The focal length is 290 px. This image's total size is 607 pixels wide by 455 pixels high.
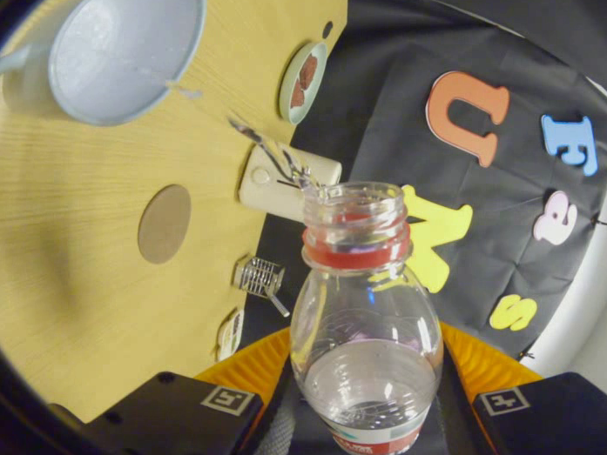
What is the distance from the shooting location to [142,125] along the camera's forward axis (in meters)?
0.21

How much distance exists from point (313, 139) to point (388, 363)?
770 mm

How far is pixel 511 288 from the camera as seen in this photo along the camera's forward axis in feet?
3.03

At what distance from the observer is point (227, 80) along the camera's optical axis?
0.30 metres

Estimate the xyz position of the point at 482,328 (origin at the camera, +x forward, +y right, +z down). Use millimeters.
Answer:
(961, 724, 511)

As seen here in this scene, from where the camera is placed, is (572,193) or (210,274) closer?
(210,274)

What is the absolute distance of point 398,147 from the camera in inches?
30.74

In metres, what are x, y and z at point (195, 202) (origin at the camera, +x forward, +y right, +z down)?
(0.353, -0.142, -0.035)

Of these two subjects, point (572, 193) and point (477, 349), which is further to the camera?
point (572, 193)

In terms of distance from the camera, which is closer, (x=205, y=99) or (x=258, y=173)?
(x=205, y=99)

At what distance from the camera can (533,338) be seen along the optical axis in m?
1.01

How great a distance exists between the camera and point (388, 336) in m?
0.09

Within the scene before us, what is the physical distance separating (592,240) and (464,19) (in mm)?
1425

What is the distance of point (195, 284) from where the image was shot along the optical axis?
16.40 inches

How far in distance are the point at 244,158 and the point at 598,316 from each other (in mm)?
2388

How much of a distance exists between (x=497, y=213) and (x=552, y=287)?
0.60m

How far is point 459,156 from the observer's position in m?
0.79
